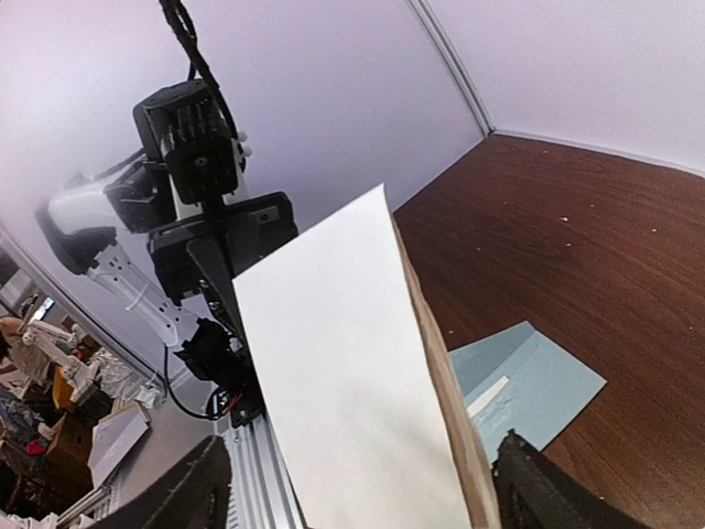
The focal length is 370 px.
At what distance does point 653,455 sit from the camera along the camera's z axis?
221 millimetres

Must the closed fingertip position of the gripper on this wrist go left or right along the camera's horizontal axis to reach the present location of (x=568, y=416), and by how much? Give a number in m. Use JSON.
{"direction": "right", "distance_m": 0.202}

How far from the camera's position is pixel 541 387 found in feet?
1.119

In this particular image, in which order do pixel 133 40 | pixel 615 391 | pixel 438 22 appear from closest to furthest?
pixel 615 391 < pixel 133 40 < pixel 438 22

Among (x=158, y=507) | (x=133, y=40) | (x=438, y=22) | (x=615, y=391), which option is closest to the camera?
(x=158, y=507)

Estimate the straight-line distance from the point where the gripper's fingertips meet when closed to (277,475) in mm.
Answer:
437

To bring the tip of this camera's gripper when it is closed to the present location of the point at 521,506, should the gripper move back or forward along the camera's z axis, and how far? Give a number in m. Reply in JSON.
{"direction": "back", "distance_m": 0.017}

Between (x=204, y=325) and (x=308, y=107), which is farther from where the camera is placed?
(x=308, y=107)

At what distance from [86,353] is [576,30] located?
1.724 m

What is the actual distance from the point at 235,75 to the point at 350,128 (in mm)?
263

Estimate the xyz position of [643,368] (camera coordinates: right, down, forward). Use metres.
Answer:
(0.281, 0.104, 0.282)

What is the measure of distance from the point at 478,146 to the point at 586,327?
1.829 ft

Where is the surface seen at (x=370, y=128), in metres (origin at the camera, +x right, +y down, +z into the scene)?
(0.027, -0.285, 0.765)

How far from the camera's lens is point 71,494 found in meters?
1.972

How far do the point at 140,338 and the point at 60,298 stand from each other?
0.213 meters

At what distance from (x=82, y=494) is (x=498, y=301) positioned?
11.092ft

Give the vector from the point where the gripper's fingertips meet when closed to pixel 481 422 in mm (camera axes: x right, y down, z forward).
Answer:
(128, 113, 260)

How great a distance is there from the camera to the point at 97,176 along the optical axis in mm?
355

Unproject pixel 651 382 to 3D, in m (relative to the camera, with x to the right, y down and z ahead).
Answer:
(0.280, 0.115, 0.267)

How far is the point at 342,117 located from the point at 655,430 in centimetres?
73.5

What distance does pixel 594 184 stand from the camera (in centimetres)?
49.7

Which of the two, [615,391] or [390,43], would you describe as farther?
[390,43]

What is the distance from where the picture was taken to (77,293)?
0.662 meters

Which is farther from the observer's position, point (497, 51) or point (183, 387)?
point (183, 387)

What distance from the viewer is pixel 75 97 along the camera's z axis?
528 millimetres

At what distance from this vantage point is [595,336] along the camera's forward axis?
0.342 metres

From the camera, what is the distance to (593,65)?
1.496 ft
